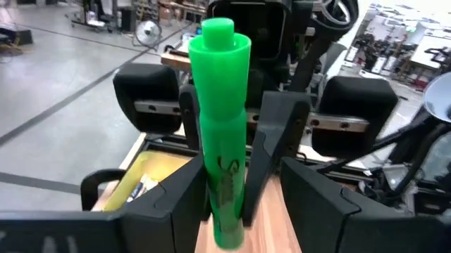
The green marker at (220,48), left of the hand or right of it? left
